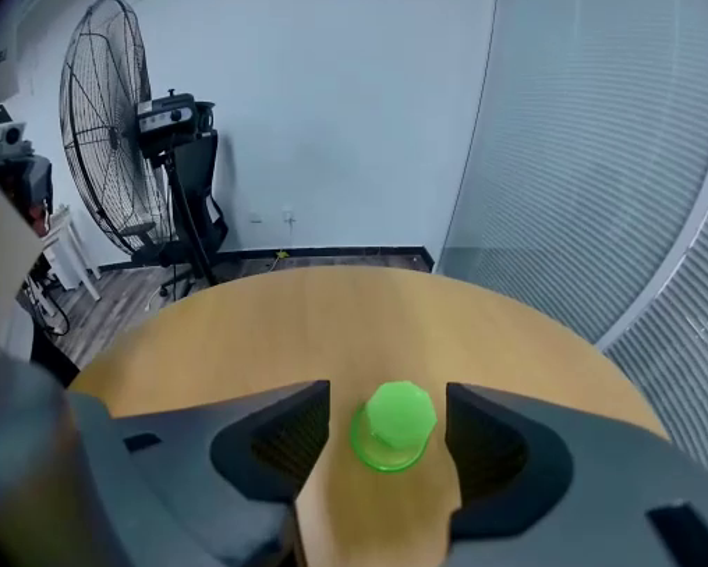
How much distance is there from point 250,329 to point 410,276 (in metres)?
0.266

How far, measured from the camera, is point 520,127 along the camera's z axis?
0.559 m

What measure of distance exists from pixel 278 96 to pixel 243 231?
3.280 ft

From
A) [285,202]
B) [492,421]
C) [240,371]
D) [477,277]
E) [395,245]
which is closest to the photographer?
[492,421]

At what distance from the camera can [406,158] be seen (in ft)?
3.805

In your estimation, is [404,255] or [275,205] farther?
[404,255]

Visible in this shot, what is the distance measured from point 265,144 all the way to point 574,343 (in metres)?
1.637

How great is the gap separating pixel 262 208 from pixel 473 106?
151.4cm

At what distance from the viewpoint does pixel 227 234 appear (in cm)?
159.7

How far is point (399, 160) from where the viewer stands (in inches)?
46.43

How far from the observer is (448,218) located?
132.9cm

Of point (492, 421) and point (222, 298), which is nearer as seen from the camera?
point (492, 421)

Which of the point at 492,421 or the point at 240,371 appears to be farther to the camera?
the point at 240,371

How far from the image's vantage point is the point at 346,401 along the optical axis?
7.88 inches

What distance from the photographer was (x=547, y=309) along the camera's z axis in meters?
0.551

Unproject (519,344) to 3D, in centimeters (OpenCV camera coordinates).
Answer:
(23.6, 9.2, 24.3)

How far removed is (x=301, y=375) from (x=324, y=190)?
136.1cm

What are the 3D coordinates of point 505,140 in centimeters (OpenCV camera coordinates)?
(63.8, -63.5, 66.2)

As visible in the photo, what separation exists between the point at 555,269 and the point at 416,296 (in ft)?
1.978

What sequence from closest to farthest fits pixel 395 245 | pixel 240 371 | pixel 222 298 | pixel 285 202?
pixel 240 371, pixel 222 298, pixel 285 202, pixel 395 245

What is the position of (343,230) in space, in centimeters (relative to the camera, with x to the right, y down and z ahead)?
(-8.4, -40.1, 157.5)

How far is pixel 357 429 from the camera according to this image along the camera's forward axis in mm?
177

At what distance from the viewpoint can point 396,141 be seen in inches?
43.13
